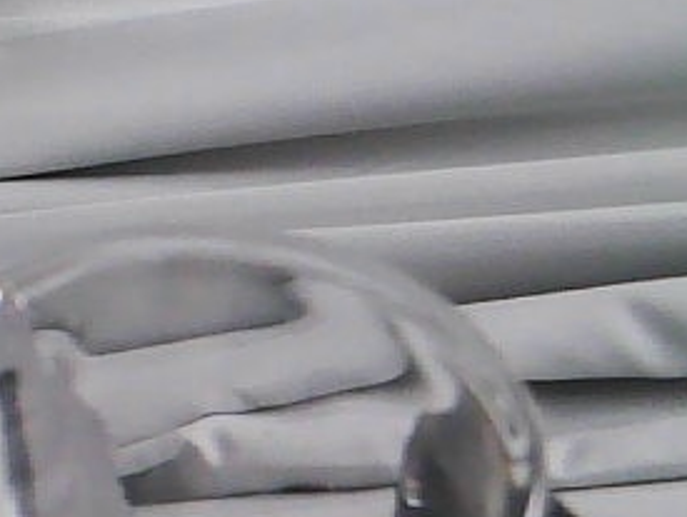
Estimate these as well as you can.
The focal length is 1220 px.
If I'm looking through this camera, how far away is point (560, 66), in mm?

668 millimetres

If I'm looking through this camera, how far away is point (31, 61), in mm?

692 millimetres

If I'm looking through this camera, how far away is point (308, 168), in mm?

683 millimetres

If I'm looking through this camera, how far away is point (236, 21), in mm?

687 millimetres

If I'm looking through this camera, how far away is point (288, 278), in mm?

128 millimetres

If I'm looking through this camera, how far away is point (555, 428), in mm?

591 millimetres

